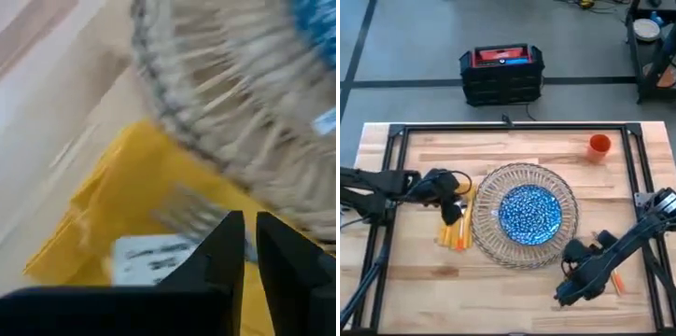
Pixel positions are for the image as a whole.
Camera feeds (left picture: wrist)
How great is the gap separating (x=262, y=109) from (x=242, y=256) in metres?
0.15

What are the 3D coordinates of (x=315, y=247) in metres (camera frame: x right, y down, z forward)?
(0.037, 0.020, 0.071)

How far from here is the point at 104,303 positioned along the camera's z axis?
36 millimetres

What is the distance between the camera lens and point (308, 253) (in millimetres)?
67

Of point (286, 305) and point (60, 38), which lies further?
point (60, 38)

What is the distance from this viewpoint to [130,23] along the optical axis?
0.748ft

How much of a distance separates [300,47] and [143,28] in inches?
4.59

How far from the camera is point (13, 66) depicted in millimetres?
232

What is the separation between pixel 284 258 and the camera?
6.7cm

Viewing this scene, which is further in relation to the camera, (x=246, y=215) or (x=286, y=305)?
(x=246, y=215)

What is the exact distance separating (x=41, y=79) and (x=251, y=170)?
15.8 cm

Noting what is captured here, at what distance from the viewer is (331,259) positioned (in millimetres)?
64

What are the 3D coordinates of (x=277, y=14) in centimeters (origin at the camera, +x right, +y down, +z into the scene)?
(8.3, -11.8, 22.0)

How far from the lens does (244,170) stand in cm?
18.7

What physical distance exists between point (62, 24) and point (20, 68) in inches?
1.72

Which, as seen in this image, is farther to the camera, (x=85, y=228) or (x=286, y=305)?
(x=85, y=228)

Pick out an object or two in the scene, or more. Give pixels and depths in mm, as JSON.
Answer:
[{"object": "fork", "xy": [193, 214], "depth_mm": 174}]

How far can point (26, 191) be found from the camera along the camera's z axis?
208mm
